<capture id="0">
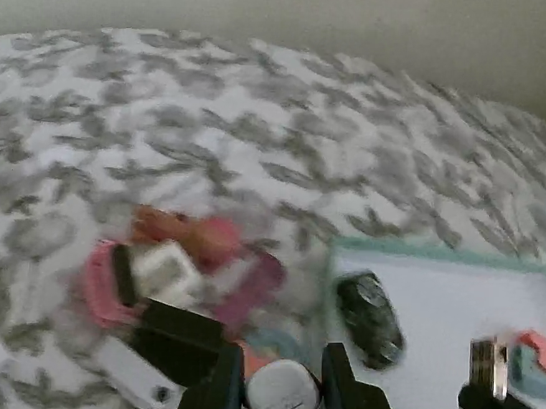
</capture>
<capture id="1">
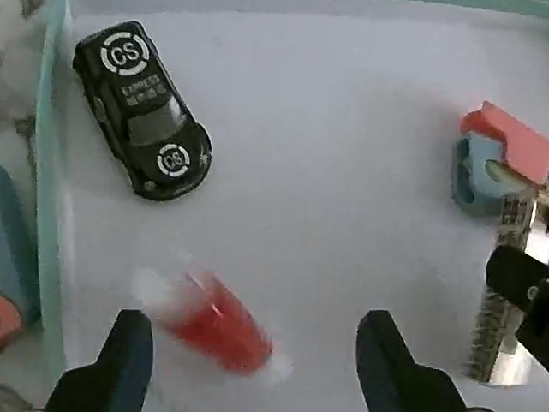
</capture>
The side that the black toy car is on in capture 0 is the right.
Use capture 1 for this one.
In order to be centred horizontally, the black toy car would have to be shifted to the right.
